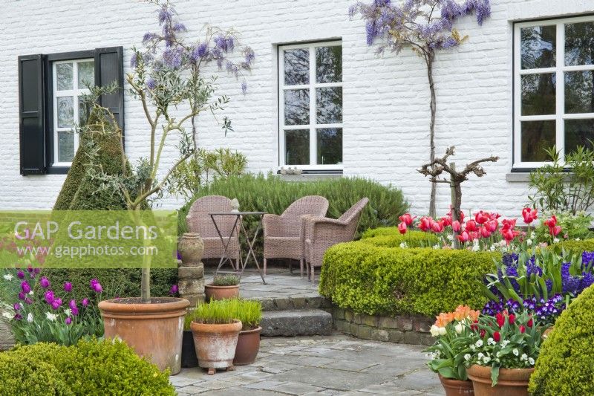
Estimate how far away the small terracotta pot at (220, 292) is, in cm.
663.7
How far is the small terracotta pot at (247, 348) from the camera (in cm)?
603.1
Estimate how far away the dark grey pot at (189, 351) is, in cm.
596.5
